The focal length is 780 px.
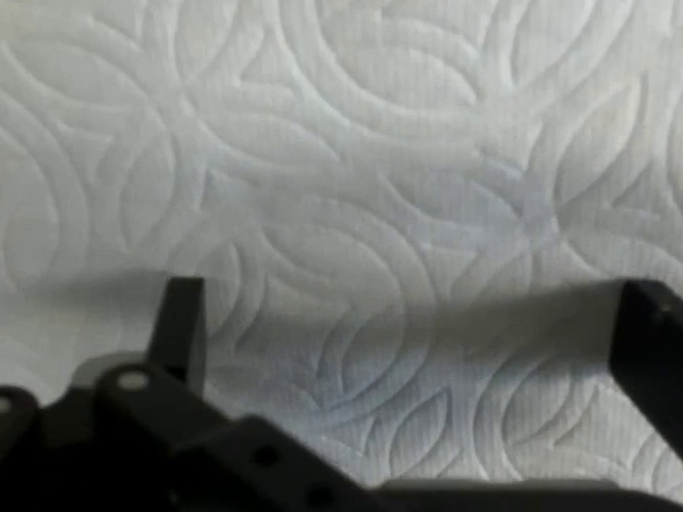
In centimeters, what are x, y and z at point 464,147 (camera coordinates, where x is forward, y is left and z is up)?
(15.0, -2.3, 2.1)

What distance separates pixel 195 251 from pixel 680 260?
9.7cm

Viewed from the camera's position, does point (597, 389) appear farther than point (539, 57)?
Yes

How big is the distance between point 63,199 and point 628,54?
0.364 ft

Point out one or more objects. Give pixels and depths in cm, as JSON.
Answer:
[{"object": "embossed paper towel", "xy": [338, 139], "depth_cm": 15.0}]

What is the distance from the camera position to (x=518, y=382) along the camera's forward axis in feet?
0.570

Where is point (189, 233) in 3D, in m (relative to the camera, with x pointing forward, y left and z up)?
(0.159, 0.032, 0.005)

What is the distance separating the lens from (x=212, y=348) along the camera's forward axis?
0.564 ft

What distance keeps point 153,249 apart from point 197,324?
0.081ft

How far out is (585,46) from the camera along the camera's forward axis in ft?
0.467

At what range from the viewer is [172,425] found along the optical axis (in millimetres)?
103

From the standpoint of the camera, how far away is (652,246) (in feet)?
0.525

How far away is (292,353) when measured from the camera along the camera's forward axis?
17.2cm

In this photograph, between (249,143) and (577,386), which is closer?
(249,143)

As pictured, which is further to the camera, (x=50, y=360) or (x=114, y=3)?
(x=50, y=360)

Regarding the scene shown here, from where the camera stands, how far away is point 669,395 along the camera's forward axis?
0.147 meters

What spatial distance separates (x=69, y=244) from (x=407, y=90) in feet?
0.252

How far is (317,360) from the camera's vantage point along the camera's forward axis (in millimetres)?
172
